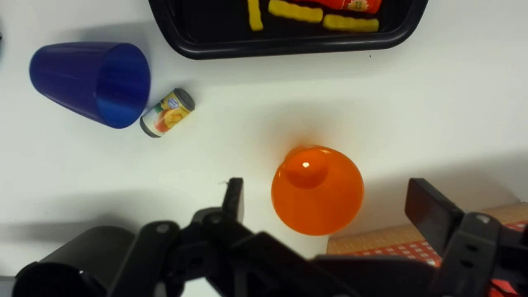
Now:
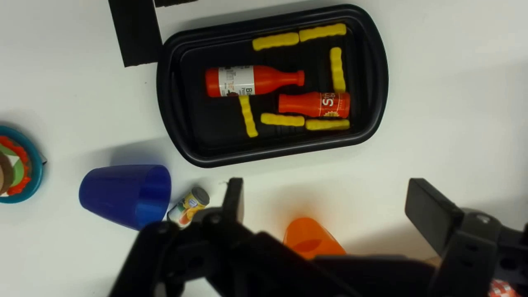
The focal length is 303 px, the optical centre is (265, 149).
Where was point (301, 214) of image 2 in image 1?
[305, 139]
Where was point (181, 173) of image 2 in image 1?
[164, 70]
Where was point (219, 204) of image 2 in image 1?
[207, 116]
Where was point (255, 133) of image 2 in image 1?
[260, 26]
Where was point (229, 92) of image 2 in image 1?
out of view
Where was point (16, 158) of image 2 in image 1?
out of view
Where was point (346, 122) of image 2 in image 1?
[375, 21]
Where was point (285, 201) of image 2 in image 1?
[287, 121]
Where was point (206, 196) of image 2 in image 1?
[190, 100]
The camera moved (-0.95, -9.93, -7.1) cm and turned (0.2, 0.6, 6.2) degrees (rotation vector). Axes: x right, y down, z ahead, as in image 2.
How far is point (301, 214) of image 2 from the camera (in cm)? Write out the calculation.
Same point in image 1: (305, 139)
Lens distortion: small
Corrected for the turn = (305, 139) rotated by (-0.2, -0.6, -6.2) degrees = (301, 136)
Parallax in y = 136 - 214 = -78 px
Pixels from centre = 136 - 149 = -13 px
Depth = (focal length · move down - pixels from centre · move ahead) / parallax = (303 · (-9.93) - (-13) · (-7.1)) / (-78) = (-3008.79 - 92.3) / (-78) = -3101.09 / (-78) = 39.8 cm
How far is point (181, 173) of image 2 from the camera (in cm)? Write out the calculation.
Same point in image 1: (164, 70)
Lens distortion: small
Corrected for the turn = (164, 70) rotated by (-0.2, -0.6, -6.2) degrees = (153, 82)
Parallax in y = 82 - 173 = -91 px
Pixels from centre = 82 - 149 = -67 px
Depth = (focal length · move down - pixels from centre · move ahead) / parallax = (303 · (-9.93) - (-67) · (-7.1)) / (-91) = (-3008.79 - 475.7) / (-91) = -3484.49 / (-91) = 38.3 cm
